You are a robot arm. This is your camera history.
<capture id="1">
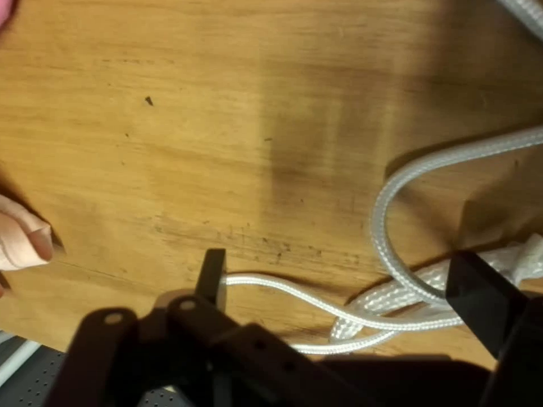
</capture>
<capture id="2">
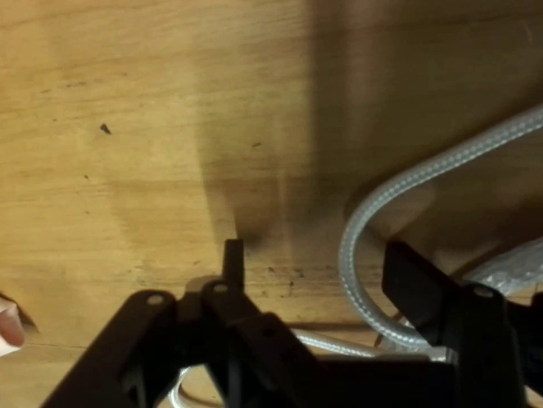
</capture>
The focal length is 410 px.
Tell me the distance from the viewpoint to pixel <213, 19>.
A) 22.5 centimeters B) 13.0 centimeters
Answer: B
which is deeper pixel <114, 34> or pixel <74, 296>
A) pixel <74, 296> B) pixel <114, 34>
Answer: A
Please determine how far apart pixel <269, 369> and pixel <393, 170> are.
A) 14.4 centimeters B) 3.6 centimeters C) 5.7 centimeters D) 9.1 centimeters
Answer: D
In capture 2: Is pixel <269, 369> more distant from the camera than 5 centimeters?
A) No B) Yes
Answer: B
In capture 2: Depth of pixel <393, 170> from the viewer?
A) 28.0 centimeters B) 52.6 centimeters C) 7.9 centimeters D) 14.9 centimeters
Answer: D
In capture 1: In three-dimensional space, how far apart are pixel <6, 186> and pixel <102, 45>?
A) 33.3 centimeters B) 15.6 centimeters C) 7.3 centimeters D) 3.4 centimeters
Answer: B
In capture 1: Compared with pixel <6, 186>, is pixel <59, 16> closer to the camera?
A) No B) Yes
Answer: B
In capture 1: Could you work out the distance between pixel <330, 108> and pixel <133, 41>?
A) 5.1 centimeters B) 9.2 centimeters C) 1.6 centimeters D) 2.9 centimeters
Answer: B
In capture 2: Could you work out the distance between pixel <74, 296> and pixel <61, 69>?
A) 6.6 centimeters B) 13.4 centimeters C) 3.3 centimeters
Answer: B
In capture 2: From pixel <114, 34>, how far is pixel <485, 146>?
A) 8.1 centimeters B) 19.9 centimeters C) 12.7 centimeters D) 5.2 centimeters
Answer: C
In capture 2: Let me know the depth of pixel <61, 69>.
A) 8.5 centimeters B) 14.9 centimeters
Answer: B
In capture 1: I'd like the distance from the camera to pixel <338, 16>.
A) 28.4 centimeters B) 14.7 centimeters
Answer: B
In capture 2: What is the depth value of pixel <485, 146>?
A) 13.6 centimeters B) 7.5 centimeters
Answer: A
